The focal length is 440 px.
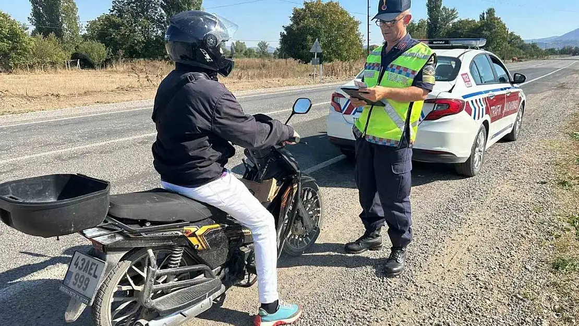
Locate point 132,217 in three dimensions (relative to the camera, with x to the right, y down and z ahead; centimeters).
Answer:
(-82, 29, 229)

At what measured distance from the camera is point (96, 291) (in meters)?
2.18

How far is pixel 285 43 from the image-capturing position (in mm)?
51562

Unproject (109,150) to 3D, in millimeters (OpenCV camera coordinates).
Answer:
(-3005, -209, 7328)

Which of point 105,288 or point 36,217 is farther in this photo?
point 105,288

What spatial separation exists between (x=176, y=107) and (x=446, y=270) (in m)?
2.51

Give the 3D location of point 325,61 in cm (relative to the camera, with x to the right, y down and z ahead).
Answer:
(418, -1166, 5050)

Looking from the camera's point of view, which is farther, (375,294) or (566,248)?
(566,248)

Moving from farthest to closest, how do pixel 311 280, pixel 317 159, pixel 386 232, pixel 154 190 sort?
pixel 317 159, pixel 386 232, pixel 311 280, pixel 154 190

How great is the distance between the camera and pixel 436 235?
4.16 meters

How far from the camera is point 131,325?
2418 millimetres

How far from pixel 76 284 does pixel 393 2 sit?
2750mm

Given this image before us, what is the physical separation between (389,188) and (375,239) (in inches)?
24.7

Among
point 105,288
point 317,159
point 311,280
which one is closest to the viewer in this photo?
point 105,288

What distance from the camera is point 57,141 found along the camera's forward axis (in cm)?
807

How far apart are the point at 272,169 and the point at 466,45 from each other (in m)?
4.52

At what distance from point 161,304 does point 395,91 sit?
6.99 ft

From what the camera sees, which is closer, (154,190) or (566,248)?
(154,190)

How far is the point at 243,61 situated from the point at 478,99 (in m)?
36.5

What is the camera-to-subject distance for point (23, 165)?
6.38 metres

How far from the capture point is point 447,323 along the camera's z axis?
2.87 m

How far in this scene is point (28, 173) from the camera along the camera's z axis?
5988 millimetres

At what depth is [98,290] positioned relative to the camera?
2205mm
